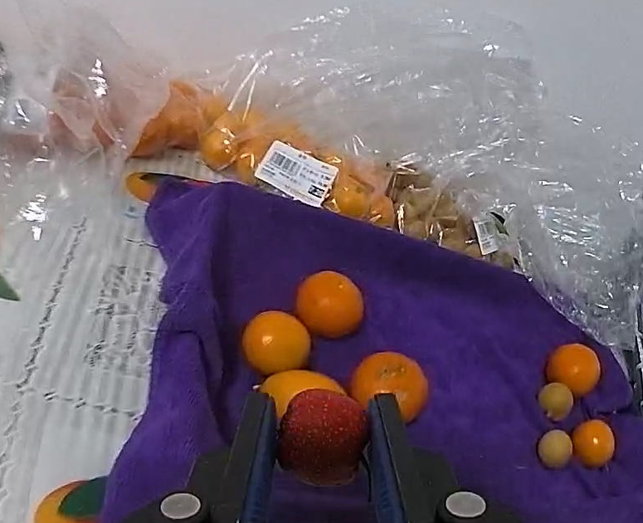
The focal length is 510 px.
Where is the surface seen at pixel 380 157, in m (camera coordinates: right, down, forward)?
(0.051, -0.091, 0.437)

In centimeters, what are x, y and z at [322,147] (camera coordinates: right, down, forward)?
(0.1, -9.4, 41.4)

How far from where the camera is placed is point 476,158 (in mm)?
435

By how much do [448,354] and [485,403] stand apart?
43mm

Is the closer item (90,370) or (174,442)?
(174,442)

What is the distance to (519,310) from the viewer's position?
0.397 metres

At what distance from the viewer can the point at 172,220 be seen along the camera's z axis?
30.7 centimetres

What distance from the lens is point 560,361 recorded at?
346 millimetres

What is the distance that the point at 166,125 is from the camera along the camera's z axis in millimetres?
383

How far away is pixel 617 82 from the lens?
495 millimetres

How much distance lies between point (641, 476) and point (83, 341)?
369mm

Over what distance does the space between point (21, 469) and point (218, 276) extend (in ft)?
0.482

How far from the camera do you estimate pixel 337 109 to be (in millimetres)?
422

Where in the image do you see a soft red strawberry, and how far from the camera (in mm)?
[320,433], 107 mm

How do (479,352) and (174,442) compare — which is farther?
(479,352)

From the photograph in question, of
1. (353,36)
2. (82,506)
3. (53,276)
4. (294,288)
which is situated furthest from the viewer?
(353,36)

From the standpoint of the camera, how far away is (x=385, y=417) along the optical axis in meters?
0.104

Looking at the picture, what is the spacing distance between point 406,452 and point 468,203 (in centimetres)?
36.1

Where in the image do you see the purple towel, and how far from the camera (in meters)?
(460,300), 0.387 meters
